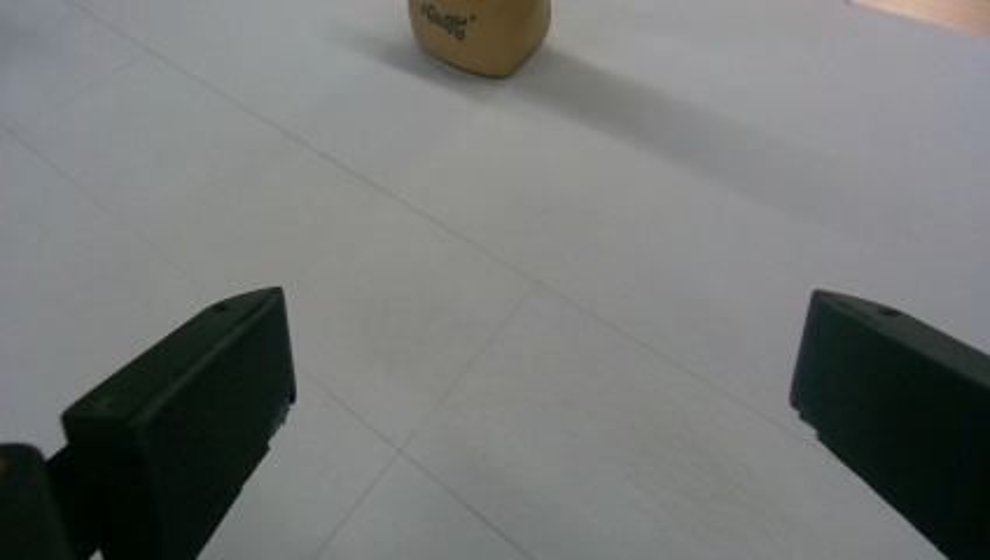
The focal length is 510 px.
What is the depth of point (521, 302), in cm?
22.5
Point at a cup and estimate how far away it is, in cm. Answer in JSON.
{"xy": [479, 33], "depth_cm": 27.6}
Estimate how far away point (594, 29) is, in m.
0.33
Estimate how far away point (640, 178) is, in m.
0.26
